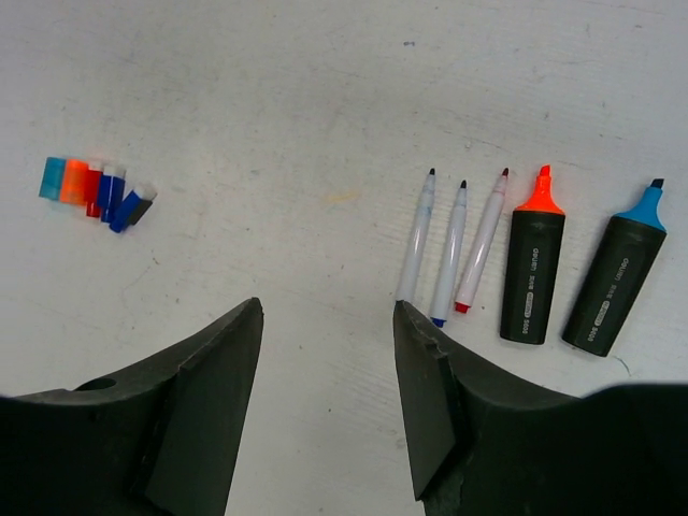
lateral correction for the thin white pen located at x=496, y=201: right 9.3 centimeters
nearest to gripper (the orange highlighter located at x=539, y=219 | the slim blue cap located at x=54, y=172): the orange highlighter
